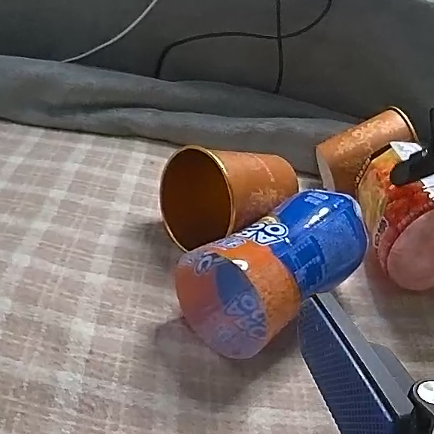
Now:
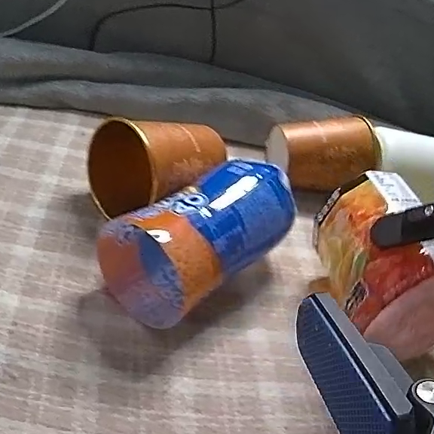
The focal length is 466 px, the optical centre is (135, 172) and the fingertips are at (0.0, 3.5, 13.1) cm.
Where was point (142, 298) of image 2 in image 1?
[218, 328]
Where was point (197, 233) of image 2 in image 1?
[279, 263]
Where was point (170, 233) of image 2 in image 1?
[249, 263]
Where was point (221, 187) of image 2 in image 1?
[299, 217]
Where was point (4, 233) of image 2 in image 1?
[77, 261]
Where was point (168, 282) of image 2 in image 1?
[244, 312]
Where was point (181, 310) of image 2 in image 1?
[261, 340]
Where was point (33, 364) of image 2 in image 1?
[110, 393]
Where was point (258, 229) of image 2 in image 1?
[335, 259]
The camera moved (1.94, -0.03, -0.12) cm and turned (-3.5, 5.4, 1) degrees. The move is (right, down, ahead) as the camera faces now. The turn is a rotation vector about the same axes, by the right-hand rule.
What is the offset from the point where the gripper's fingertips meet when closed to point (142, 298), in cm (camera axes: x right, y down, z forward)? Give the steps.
Match in image 1: (218, 328)
Lens distortion: too large to triangulate
Depth ≈ 23.0 cm
Right of the camera ≈ 0.3 cm
Down from the camera ≈ 6.4 cm
From the fingertips = (right, down, depth) - fingertips = (0.3, 6.4, 23.0) - (0.0, 3.5, 13.1) = (0.3, 2.9, 9.9) cm
Between the fingers? no
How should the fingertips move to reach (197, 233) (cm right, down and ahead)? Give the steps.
Match in image 1: (279, 263)
Lens distortion: too large to triangulate
Depth ≈ 22.0 cm
Right of the camera = (x - centre x) * depth / focal length = (197 - 135) * 22.0 / 466 = 2.9 cm
Down from the camera = (y - centre y) * depth / focal length = (233 - 172) * 22.0 / 466 = 2.9 cm
From the fingertips = (right, down, depth) - fingertips = (2.9, 2.9, 22.0) - (0.0, 3.5, 13.1) = (2.9, -0.6, 8.9) cm
Between the fingers? no
